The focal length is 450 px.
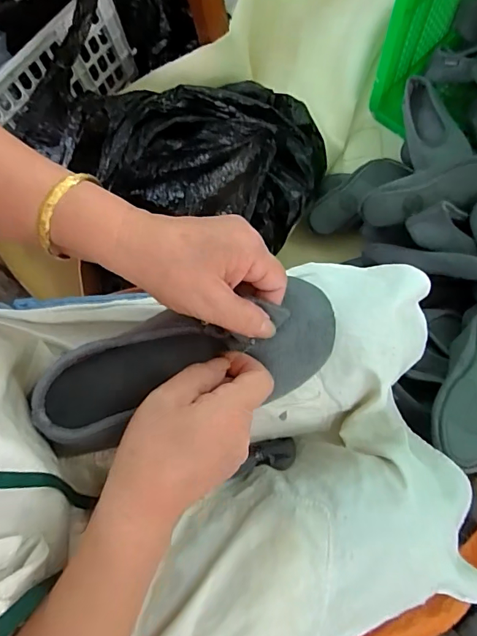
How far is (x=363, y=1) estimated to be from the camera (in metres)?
1.00

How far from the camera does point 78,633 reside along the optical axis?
270 mm

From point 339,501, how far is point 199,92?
597 millimetres

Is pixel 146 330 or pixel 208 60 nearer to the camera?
pixel 146 330

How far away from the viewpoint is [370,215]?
0.76m

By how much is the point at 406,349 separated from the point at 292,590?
20.9 cm

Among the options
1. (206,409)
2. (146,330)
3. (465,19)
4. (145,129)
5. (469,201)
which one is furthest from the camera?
(465,19)

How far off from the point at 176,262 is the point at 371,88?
83.1cm

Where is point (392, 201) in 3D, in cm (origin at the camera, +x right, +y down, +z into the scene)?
(25.7, -19.6, 72.2)

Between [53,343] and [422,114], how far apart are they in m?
0.74

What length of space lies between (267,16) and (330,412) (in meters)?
1.00

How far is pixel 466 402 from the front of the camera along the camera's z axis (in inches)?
21.50

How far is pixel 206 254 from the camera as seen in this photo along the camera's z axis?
0.929 ft

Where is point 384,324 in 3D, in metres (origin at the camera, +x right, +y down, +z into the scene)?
(0.121, 0.005, 0.361)

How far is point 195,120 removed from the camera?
670mm

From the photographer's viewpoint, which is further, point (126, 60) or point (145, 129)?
point (126, 60)

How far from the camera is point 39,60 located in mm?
763

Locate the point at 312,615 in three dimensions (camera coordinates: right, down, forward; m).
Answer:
(0.055, 0.217, 0.332)

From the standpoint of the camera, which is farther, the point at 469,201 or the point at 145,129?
the point at 469,201

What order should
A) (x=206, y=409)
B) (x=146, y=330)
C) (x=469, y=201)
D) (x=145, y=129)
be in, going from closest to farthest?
(x=206, y=409) → (x=146, y=330) → (x=145, y=129) → (x=469, y=201)

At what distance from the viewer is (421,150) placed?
78.6cm

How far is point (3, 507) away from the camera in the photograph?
266 millimetres

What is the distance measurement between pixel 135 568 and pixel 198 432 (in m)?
0.09
